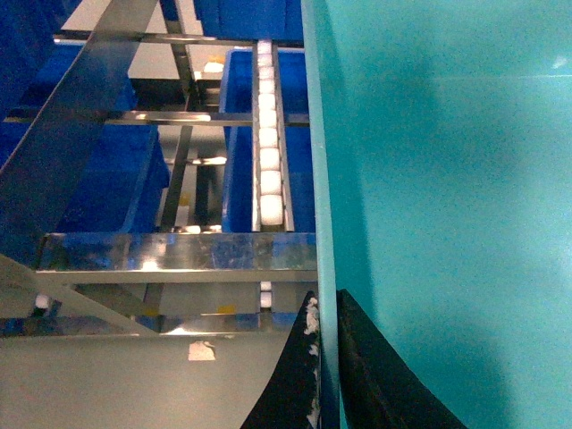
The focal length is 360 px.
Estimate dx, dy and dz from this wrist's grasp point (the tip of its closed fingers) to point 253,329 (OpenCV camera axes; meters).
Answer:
(-0.089, 0.192, 0.612)

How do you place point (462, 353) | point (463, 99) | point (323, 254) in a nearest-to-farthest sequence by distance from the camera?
point (323, 254), point (462, 353), point (463, 99)

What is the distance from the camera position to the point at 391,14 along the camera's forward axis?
193 millimetres

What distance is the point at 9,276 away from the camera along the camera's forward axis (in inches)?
12.17

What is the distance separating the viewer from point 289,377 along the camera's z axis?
0.223 ft

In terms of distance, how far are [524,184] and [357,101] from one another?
0.346 feet

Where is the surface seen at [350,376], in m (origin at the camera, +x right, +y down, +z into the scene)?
(0.013, 0.034, 0.079)

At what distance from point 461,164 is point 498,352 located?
0.333ft

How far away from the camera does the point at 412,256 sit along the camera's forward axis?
0.183 m

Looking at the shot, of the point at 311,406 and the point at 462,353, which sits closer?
the point at 311,406

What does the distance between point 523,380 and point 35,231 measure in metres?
0.377

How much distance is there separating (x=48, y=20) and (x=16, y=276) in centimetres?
43.5

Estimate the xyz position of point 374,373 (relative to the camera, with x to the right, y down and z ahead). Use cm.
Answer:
(1.5, 2.9, 6.9)

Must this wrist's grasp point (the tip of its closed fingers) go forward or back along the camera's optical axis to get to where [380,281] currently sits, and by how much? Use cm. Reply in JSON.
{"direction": "forward", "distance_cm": 7.7}

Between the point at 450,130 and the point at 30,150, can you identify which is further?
the point at 30,150

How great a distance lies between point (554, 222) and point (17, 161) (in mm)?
396

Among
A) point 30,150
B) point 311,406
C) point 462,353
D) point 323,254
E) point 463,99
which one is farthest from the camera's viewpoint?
point 30,150

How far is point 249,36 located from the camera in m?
0.589

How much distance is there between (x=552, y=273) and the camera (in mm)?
180

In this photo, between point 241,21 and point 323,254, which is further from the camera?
point 241,21

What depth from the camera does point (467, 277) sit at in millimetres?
180

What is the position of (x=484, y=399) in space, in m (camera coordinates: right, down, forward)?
(0.085, 0.080, 0.159)

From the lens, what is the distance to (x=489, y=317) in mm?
173

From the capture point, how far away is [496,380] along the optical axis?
0.533 feet

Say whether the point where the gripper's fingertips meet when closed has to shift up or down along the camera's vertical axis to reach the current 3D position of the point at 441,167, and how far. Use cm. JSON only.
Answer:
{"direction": "up", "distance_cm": 5.3}

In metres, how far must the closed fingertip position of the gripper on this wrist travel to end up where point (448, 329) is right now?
0.099

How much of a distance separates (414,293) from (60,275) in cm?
30.6
